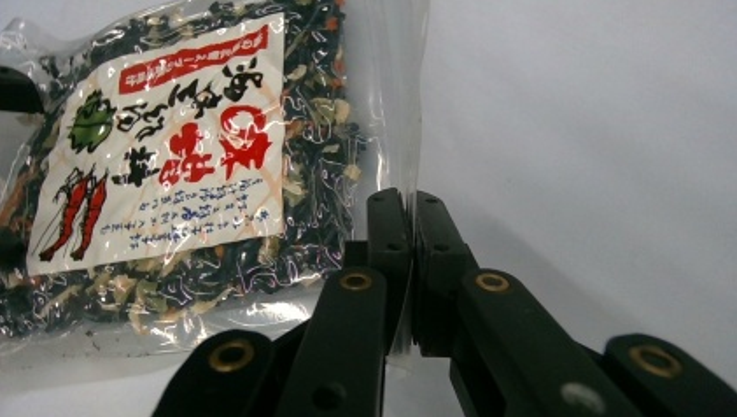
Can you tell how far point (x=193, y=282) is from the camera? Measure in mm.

126 millimetres

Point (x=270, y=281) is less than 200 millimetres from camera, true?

yes

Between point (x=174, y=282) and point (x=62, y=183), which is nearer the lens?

point (x=174, y=282)

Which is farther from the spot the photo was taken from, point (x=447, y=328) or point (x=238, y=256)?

point (x=238, y=256)

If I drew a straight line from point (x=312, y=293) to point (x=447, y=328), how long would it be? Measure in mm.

51 millimetres

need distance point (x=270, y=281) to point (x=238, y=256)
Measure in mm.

25 millimetres

